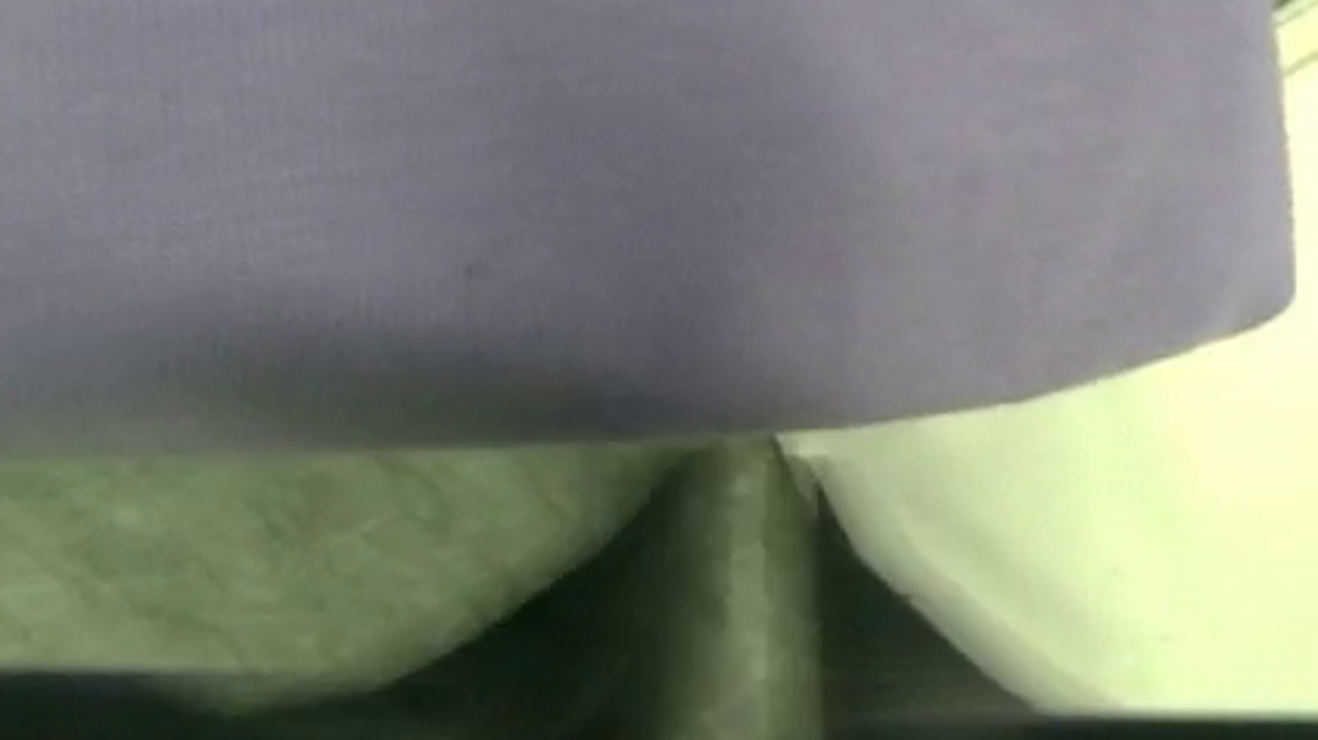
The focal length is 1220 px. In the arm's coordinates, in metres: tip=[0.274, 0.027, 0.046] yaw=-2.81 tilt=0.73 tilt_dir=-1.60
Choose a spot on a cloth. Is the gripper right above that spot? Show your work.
Cloth: at (492, 10)
Going straight down, the gripper lands at: (683, 407)
Gap right in the picture ≈ -0.032 m
Gap up in the picture ≈ 0.052 m
Picture right, in the arm's axes = (cos(yaw), sin(yaw)) = (cos(-2.81), sin(-2.81)) = (-0.946, -0.326)
Picture up, in the arm's axes = (-sin(yaw), cos(yaw)) = (0.326, -0.946)
Move = gap right × picture right + gap up × picture up = -0.032 × (-0.946, -0.326) + 0.052 × (0.326, -0.946) = (0.047, -0.039) m
New position = tip + move = (0.274, 0.027) + (0.047, -0.039) = (0.321, -0.012) m
Distance to move = √(0.047² + (-0.039)²) = 0.061 m
Lined up (within 0.02 m)? 0.061 ≥ 0.02, so no
